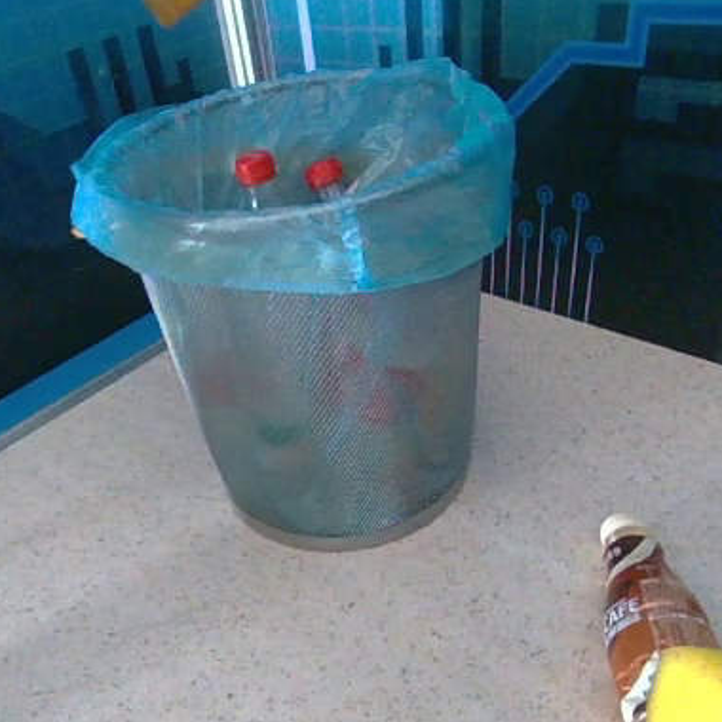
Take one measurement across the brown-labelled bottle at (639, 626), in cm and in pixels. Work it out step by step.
Real size ~ 5.6 cm
Edges: (604, 636), (703, 611)
Apparent size = sqrt((703 - 604)**2 + (636 - 611)**2) = 102 px
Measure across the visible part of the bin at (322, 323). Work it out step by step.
Real size ~ 36.3 cm
Edges: (282, 80), (334, 550)
Apparent size = sqrt((334 - 282)**2 + (550 - 80)**2) = 473 px
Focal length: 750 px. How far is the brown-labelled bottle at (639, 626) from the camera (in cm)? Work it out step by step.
Depth = focal length * real size / apparent size = 750 * 5.6 / 102 = 41.2 cm
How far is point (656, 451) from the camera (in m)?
0.595
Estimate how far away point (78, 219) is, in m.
0.457
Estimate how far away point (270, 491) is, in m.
0.542
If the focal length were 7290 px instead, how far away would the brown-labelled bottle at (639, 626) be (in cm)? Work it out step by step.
Depth = focal length * real size / apparent size = 7290 * 5.6 / 102 = 400.2 cm
